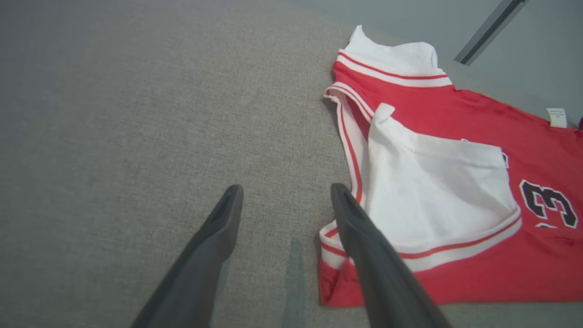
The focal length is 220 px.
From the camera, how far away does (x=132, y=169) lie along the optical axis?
0.145m

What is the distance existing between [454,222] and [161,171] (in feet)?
0.703

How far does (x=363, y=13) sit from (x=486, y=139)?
54.7 centimetres

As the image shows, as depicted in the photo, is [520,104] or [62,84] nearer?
[62,84]

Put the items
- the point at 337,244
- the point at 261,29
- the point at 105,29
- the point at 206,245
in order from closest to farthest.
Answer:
the point at 206,245, the point at 337,244, the point at 105,29, the point at 261,29

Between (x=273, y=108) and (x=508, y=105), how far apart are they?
0.331 m

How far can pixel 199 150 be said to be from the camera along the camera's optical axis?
16.1 cm

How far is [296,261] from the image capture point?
0.145 meters

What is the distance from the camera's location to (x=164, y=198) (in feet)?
0.465

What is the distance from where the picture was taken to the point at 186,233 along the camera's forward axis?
0.137 metres

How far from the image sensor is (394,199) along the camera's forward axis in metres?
0.165

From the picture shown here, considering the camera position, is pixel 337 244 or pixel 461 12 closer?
pixel 337 244

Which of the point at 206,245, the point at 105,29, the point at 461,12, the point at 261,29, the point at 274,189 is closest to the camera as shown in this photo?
the point at 206,245

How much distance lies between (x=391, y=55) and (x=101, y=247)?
1.117 feet

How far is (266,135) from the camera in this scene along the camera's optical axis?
181 millimetres

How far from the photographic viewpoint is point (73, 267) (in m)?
0.117

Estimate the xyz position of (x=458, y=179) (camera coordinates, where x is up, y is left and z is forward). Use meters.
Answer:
(-0.005, -0.135, 0.178)

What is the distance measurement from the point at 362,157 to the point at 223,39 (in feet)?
0.628

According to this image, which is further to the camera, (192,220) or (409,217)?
(409,217)

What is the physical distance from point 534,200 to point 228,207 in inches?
11.62

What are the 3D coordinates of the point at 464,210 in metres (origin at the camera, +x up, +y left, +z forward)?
(-0.029, -0.135, 0.171)

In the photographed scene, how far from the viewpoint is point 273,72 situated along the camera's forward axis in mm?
223

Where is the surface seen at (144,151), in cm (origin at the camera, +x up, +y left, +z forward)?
(1.5, 10.1, 15.1)
